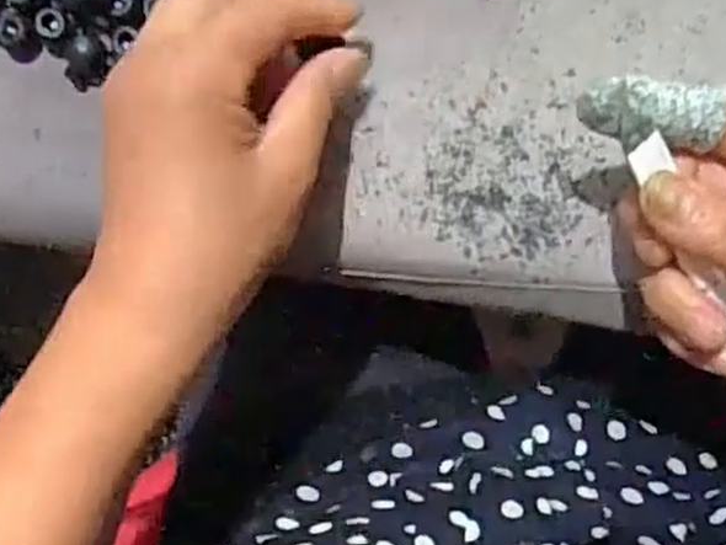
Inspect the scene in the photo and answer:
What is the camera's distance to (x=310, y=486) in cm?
38.7

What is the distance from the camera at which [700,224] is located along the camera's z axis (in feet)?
0.864

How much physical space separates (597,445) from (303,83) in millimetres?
190

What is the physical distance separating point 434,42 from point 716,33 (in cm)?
10.4

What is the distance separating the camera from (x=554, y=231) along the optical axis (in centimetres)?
34.3

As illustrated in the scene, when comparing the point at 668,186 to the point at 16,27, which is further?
the point at 16,27

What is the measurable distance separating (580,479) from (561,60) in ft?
0.525

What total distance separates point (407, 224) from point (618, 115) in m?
0.098

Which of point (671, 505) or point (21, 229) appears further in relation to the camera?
point (21, 229)

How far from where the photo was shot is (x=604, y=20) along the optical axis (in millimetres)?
344

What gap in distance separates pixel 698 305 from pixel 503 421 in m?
0.124

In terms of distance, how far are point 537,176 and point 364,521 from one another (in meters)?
0.147

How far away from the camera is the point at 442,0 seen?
35.5 cm

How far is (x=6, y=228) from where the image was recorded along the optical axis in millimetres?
377

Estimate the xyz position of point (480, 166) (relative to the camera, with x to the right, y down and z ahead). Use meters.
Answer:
(0.045, -0.040, 0.350)

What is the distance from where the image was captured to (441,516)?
1.087 feet

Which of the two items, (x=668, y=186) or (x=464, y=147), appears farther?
(x=464, y=147)

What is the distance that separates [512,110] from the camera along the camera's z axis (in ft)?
1.146

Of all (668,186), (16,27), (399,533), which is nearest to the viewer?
(668,186)

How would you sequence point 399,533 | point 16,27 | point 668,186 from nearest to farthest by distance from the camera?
point 668,186
point 399,533
point 16,27

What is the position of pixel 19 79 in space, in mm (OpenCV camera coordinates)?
(-139, -78, 375)

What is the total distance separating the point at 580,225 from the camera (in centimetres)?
34.1

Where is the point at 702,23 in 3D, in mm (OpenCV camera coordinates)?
(125, -91, 339)
